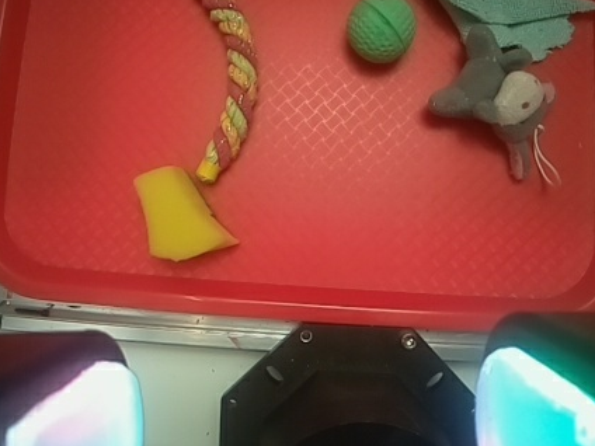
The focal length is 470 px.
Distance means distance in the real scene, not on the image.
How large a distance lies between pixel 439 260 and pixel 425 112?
0.09 metres

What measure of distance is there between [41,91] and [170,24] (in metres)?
0.10

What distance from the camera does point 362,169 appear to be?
0.934 feet

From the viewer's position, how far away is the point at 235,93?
0.886ft

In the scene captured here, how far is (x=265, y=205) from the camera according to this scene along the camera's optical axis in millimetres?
285

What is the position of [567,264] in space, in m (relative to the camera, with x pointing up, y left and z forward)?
(-0.026, -0.167, 0.283)

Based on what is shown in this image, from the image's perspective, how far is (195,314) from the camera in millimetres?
287

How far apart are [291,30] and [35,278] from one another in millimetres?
221

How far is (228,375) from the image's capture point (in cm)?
28.8

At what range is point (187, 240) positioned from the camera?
26.0cm

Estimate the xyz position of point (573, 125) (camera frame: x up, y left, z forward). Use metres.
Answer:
(0.061, -0.175, 0.283)

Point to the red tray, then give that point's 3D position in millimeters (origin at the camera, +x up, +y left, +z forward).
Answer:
[317,251], at (-18, -12, 285)

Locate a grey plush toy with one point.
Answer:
(493,94)

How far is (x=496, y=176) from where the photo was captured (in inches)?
11.16

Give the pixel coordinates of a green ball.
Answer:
[380,28]

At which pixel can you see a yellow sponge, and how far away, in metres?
(181, 215), 0.258 metres

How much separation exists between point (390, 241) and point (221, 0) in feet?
0.59

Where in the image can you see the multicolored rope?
(237, 30)

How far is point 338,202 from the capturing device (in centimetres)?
28.5
